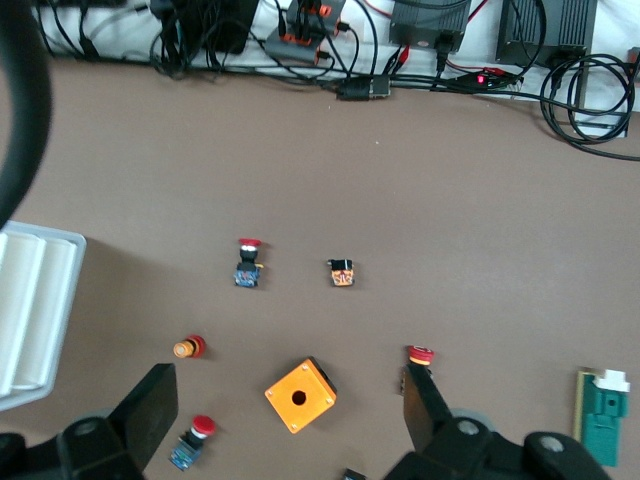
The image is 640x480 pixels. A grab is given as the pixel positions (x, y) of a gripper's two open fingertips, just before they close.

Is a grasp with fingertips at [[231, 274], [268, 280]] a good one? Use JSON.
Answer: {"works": true}

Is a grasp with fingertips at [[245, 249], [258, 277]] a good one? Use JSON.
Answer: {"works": false, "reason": "too_narrow"}

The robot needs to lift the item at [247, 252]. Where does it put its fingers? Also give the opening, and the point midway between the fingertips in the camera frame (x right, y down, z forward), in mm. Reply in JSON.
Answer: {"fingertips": [[236, 262], [267, 264]], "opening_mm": 54, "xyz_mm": [-119, 31, 650]}

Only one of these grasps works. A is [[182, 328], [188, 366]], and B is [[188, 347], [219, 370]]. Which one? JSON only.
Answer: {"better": "A", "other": "finger_hits_object"}

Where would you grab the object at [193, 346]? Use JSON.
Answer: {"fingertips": [[188, 332], [196, 361]]}

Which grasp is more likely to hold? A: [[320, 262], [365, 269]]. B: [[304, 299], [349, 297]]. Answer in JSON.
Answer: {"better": "A", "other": "misses"}

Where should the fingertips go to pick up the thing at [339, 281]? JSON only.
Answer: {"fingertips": [[326, 273], [359, 272]]}

